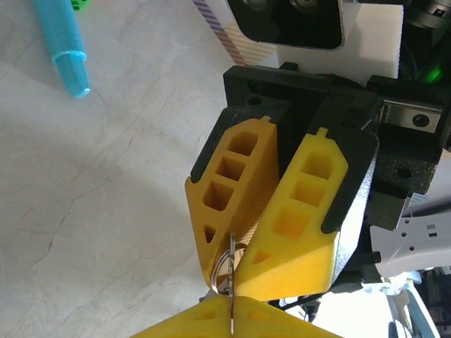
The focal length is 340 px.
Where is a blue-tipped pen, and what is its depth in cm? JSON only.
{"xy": [59, 37], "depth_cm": 31.2}
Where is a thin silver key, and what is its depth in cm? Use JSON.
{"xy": [231, 254], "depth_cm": 11.7}
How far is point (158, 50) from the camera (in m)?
0.456
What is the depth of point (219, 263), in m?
0.117
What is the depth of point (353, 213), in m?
0.115
